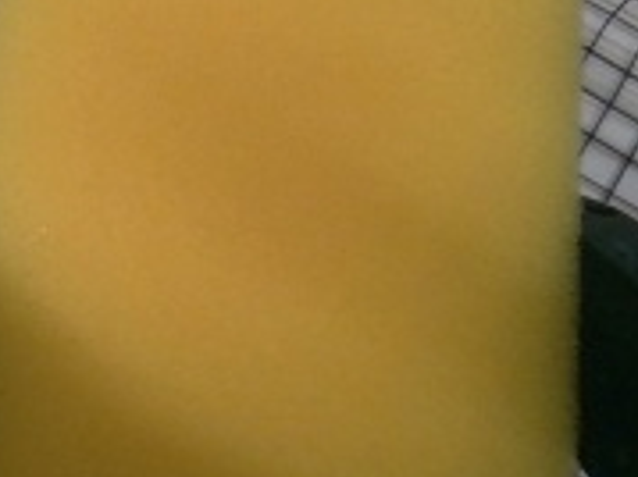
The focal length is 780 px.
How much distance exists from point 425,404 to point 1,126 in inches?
2.08

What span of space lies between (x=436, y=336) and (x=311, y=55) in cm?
3.2

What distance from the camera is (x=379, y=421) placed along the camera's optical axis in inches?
3.28

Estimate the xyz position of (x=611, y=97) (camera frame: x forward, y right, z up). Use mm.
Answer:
(255, 87, 44)

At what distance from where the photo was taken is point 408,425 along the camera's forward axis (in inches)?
3.30

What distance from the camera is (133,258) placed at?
3.13 inches

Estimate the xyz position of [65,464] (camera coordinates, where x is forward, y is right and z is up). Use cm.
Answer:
(7.8, -2.6, -2.3)

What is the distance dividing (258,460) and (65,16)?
51 mm

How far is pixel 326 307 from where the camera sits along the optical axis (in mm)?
83

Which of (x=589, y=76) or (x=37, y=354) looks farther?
(x=589, y=76)

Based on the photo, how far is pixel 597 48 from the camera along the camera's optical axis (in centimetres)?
25.9

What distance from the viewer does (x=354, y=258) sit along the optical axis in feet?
0.27

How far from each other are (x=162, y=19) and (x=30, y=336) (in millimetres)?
37

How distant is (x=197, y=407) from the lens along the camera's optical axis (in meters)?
0.08

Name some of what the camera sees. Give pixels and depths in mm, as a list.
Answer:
- yellow rectangular foam sponge [261, 204]: 82 mm

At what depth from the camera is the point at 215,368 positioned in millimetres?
80

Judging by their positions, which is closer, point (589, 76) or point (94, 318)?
point (94, 318)
